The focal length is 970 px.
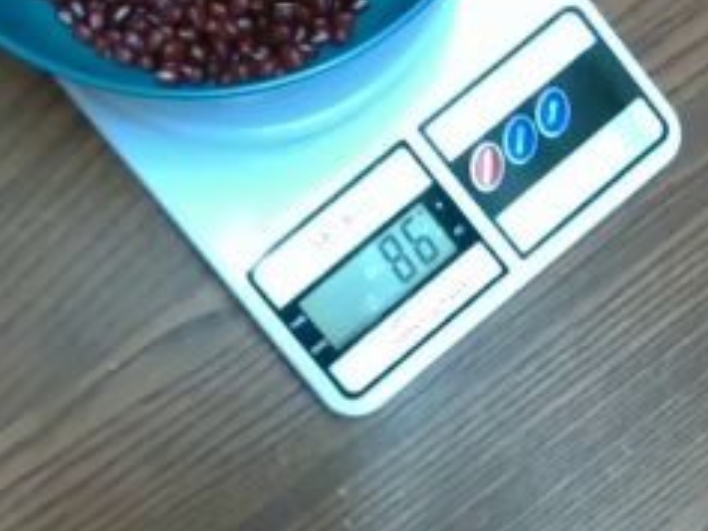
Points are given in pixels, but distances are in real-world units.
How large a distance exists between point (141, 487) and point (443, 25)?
18.2 cm

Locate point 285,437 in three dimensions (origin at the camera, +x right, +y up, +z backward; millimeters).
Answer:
(-23, -58, -325)

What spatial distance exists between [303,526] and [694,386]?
142mm

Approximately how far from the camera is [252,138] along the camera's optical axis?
12.17 inches

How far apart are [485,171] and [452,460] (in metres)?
0.098

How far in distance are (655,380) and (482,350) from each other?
6.1 centimetres

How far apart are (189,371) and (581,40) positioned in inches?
6.72

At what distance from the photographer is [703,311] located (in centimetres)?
33.7

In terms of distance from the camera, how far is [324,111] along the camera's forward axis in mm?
308

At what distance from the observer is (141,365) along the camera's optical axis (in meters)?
0.326

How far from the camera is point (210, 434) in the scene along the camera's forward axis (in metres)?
0.324

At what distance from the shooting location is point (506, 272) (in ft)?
1.051

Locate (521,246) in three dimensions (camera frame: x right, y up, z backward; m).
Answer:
(0.055, 0.006, -0.321)

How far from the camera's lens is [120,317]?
1.074 feet

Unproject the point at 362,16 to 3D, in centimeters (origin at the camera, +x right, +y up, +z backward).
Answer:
(0.3, 7.6, -30.1)

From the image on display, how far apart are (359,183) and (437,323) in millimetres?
52

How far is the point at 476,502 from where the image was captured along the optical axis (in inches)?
12.81

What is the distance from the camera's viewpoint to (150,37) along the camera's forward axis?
0.946 ft
